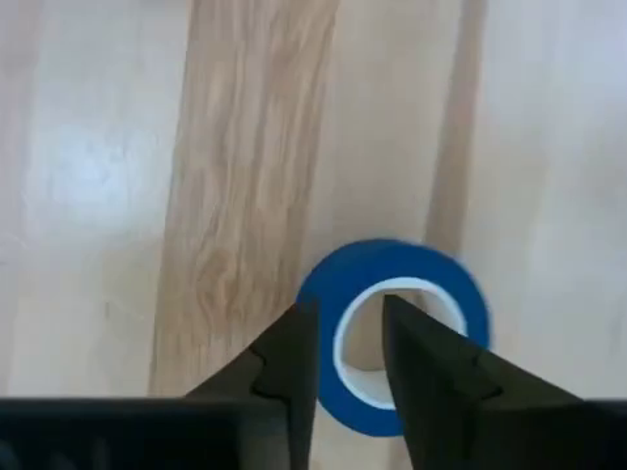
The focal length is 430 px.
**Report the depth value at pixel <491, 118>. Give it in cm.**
15.5

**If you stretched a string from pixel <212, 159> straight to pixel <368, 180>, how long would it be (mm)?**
54

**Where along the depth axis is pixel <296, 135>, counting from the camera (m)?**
0.144

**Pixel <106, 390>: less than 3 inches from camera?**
No

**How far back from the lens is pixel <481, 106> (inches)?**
6.0

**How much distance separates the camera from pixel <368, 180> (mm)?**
149

